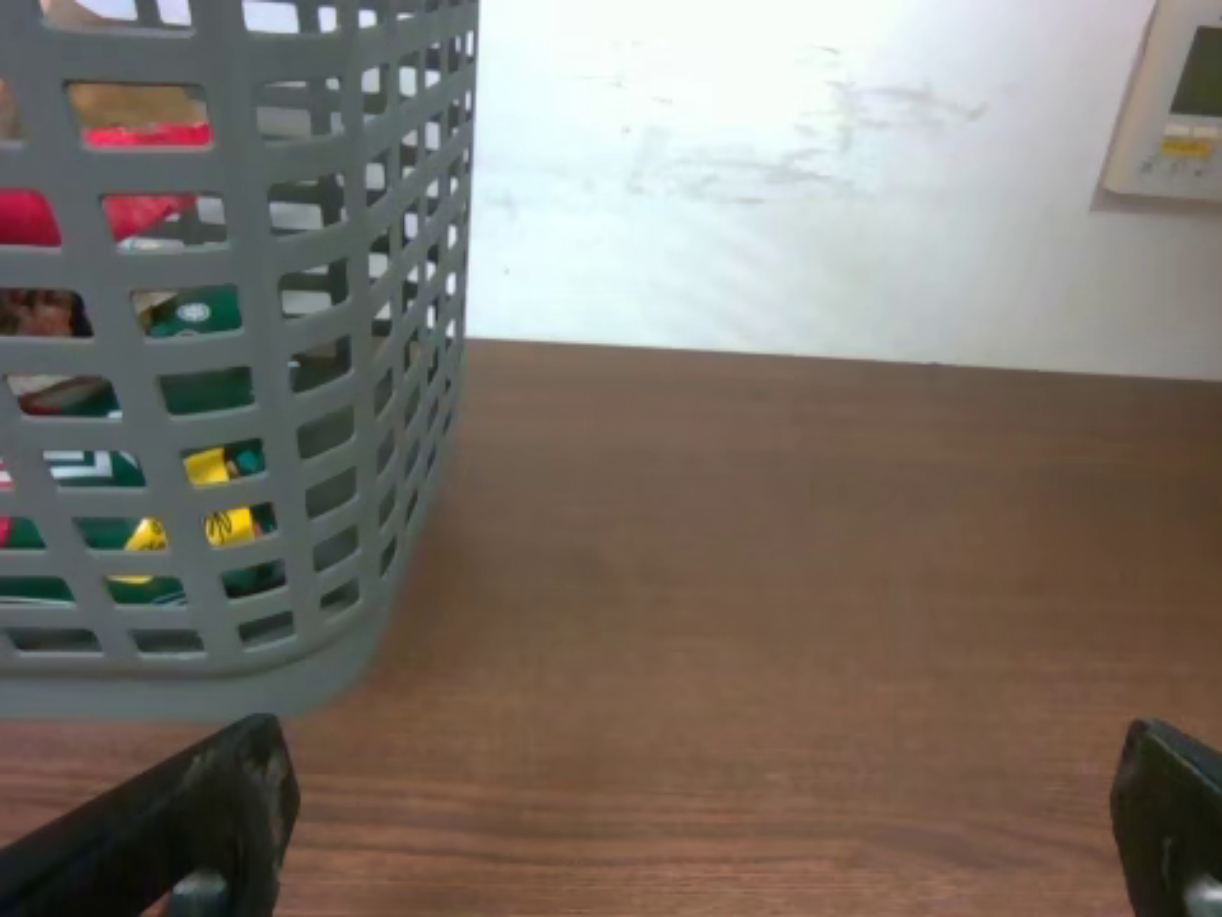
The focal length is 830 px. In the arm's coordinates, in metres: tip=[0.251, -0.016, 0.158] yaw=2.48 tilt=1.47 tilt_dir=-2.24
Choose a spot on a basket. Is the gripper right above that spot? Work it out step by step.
Basket: at (189, 449)
Going straight down, the gripper lands: below the picture
Gap right in the picture ~ -0.135 m
Gap up in the picture ~ 0.125 m
Picture right, in the arm's axes = (cos(yaw), sin(yaw)) = (cos(2.48), sin(2.48)) = (-0.789, 0.614)
Picture up, in the arm's axes = (-sin(yaw), cos(yaw)) = (-0.614, -0.789)
Move = gap right * picture right + gap up * picture up = -0.135 * (-0.789, 0.614) + 0.125 * (-0.614, -0.789) = (0.030, -0.182) m
Goal = tip + move = (0.251, -0.016) + (0.030, -0.182) = (0.281, -0.198) m
Distance to move = sqrt(0.030**2 + (-0.182)**2) = 0.184 m
Lined up (within 0.02 m)? 0.184 >= 0.02, so no
